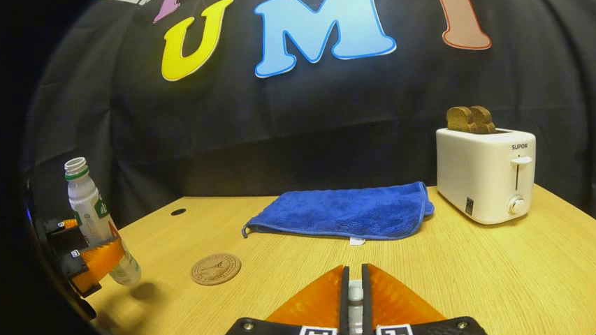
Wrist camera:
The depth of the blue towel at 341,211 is 406 mm.
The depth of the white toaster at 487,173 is 244 mm.
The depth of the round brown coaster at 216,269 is 305 mm.
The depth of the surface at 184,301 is 229 mm.
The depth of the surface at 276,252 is 351 mm.
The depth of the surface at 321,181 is 609 mm.
